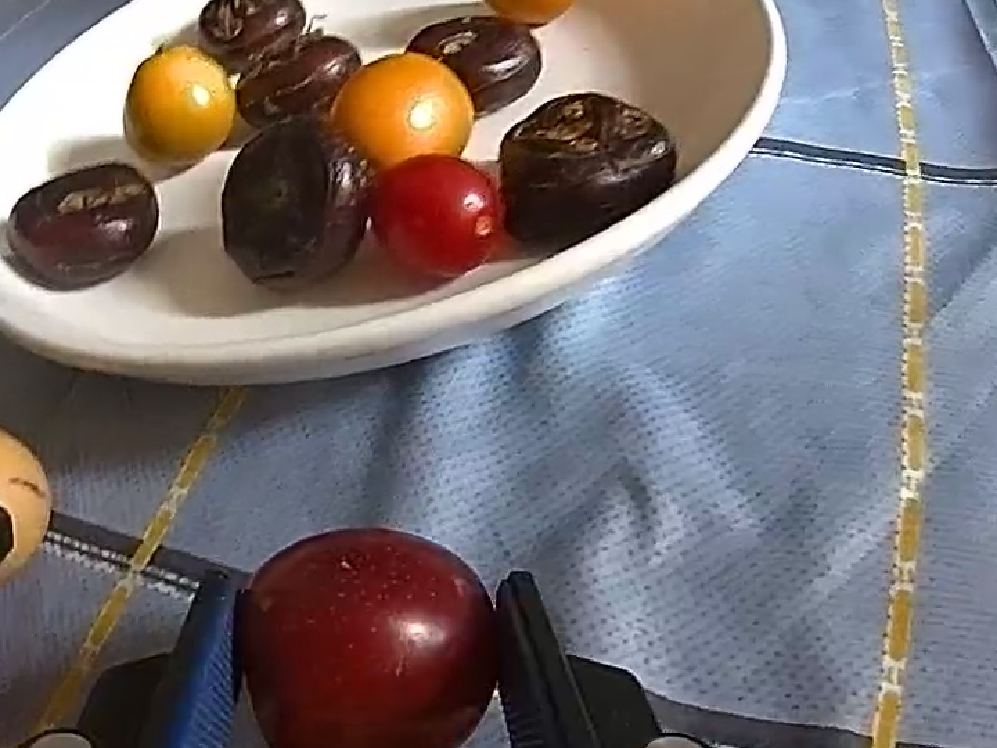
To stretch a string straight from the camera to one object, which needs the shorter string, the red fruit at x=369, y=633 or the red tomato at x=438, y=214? the red fruit
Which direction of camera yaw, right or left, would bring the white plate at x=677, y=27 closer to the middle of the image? right
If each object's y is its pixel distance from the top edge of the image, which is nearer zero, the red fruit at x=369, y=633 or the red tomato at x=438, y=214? the red tomato
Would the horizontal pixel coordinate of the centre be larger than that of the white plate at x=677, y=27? no
